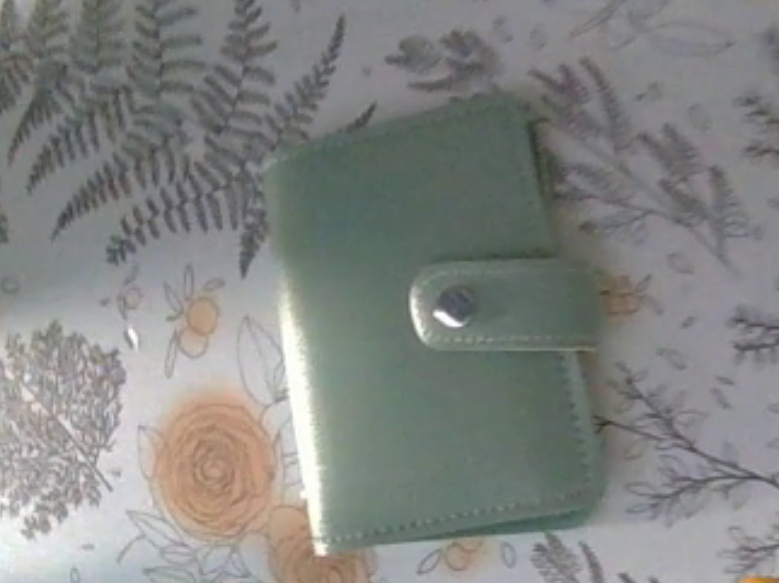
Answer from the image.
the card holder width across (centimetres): 8.5
